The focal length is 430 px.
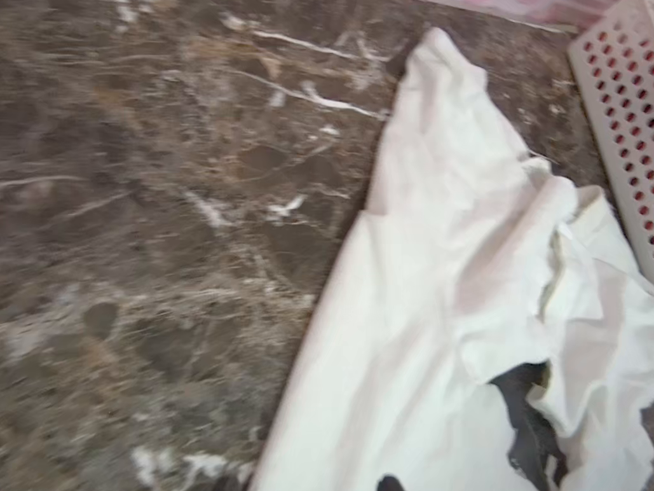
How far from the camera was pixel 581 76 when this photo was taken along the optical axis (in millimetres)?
492

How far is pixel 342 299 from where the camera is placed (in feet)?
0.86

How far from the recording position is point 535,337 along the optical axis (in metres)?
0.32

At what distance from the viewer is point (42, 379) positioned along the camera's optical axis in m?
0.18

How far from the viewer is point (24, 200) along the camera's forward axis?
7.81 inches

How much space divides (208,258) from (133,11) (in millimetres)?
147

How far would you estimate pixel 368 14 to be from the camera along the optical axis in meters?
0.36

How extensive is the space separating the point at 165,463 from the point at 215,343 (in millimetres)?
58

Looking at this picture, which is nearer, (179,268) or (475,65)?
(179,268)

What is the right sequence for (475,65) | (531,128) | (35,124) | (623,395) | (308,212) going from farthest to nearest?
1. (531,128)
2. (475,65)
3. (623,395)
4. (308,212)
5. (35,124)

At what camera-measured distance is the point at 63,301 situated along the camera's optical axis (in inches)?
7.68

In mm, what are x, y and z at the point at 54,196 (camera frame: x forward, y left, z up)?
(205, 134, 23)

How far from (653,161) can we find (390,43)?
292mm

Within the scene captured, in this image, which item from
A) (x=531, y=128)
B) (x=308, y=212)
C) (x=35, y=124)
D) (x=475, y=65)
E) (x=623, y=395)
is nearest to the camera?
(x=35, y=124)

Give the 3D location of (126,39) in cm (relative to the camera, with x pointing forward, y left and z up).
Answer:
(24.6, 11.7, 11.2)

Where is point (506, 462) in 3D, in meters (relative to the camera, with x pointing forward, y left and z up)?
(0.305, -0.126, -0.145)

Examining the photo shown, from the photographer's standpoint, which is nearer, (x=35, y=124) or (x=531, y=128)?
(x=35, y=124)

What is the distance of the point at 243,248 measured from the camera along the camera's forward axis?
0.811 ft

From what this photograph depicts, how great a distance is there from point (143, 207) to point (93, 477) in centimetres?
12.3

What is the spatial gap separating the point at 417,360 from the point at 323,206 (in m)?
0.11

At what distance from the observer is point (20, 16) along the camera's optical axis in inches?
8.69

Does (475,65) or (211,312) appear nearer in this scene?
(211,312)

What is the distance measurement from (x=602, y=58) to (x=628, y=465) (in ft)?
1.23
